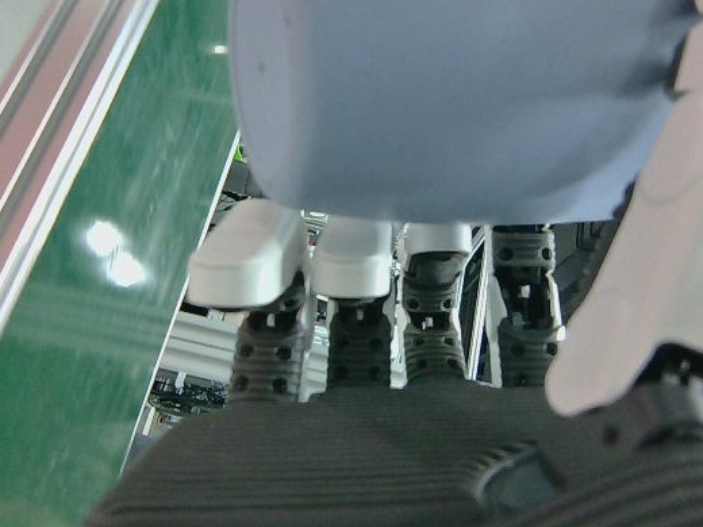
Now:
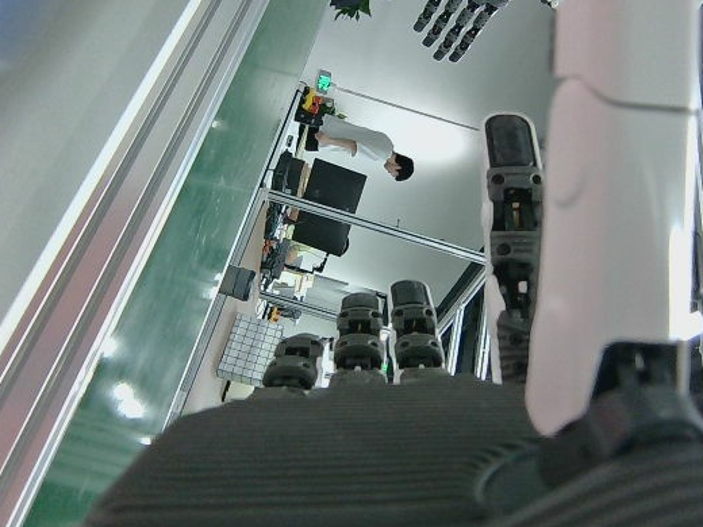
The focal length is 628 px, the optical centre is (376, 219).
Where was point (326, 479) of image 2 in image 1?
on the gripper
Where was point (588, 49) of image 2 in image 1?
moved
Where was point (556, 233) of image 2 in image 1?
moved
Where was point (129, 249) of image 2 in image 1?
[123, 14]
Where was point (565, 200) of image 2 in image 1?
moved
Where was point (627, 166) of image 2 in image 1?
moved
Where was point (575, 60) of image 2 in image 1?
moved
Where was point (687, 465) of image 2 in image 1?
on the gripper
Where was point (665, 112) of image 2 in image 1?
moved
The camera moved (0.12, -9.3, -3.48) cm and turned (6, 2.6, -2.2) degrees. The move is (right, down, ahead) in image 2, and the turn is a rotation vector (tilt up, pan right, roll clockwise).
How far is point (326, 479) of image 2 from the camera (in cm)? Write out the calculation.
Same point in image 1: it moves with the camera, so can't triangulate
Depth ≈ 11.0 cm
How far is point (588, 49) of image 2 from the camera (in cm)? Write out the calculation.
Same point in image 1: it moved, so can't triangulate
Depth ≈ 11.0 cm
